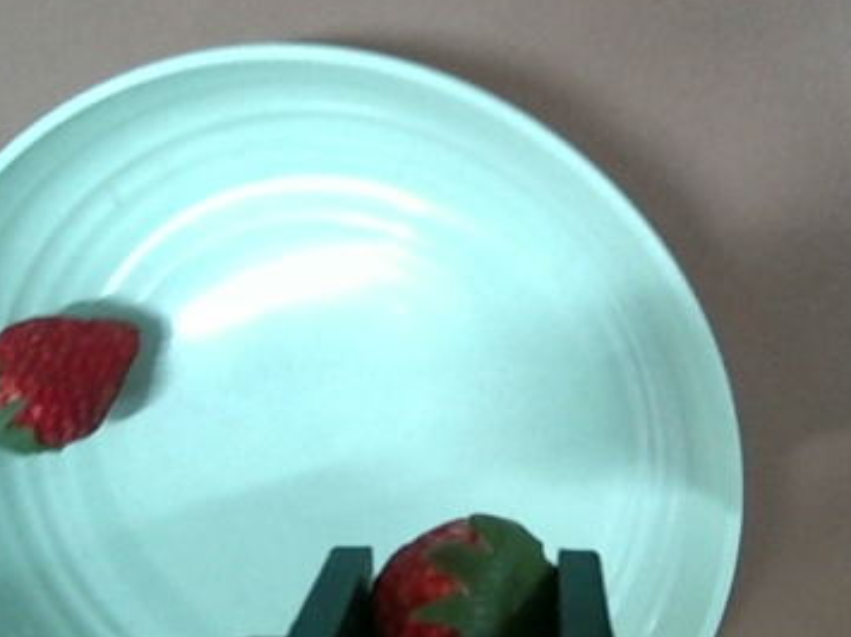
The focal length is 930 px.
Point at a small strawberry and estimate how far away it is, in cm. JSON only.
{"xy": [41, 384], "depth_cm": 20.7}
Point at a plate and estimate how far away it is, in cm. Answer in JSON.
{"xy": [420, 322], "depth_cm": 22.3}
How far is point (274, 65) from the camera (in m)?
0.19
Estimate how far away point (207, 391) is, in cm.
23.2
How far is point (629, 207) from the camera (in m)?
0.19
